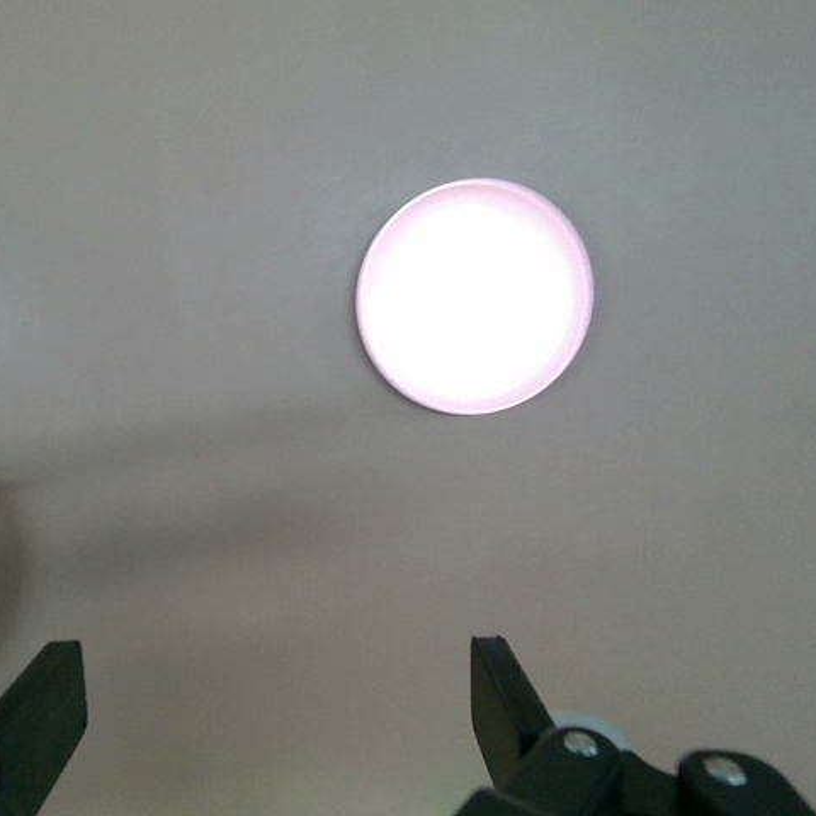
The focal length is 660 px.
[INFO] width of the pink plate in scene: 20.0 cm
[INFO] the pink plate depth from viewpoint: 57.5 cm
